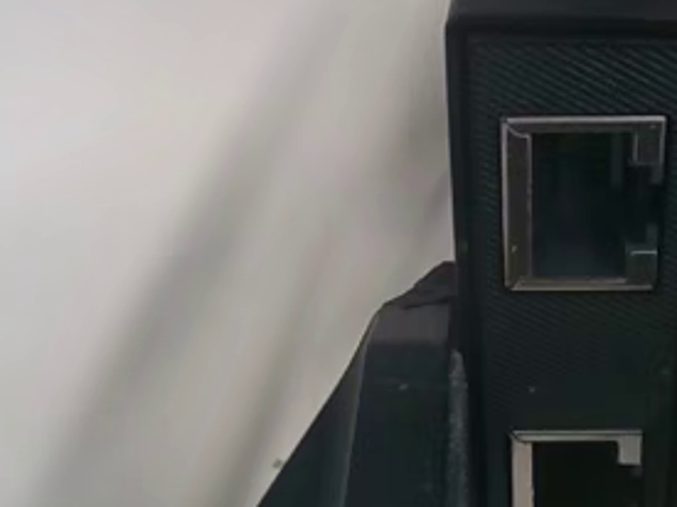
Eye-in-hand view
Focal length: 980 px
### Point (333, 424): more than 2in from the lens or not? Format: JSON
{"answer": true}

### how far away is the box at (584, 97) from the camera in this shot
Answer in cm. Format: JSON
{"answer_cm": 7.1}

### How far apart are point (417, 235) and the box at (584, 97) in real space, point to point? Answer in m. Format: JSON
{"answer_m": 0.228}

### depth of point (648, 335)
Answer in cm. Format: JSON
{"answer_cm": 7.7}

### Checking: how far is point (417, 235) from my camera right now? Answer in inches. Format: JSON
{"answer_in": 11.8}

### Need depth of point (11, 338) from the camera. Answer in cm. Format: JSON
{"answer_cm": 23.3}

